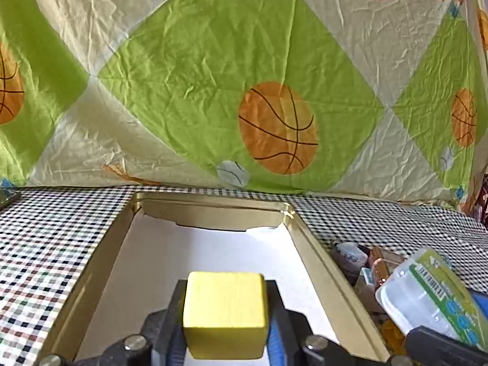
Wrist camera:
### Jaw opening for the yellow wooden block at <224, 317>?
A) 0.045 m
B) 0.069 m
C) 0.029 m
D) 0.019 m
C)

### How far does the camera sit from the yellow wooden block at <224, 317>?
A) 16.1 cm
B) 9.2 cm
B)

